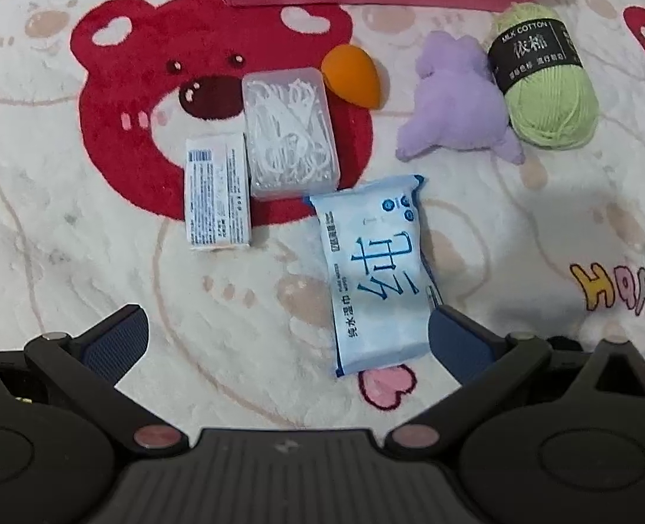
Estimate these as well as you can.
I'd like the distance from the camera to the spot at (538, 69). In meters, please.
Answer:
roughly 0.264 m
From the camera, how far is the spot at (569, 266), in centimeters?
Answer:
roughly 30.2 cm
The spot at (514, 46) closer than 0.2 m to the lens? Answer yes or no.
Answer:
no
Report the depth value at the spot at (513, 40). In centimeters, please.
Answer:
roughly 27.5 cm
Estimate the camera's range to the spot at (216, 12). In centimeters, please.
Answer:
roughly 31.4 cm
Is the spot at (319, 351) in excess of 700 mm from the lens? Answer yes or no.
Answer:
no
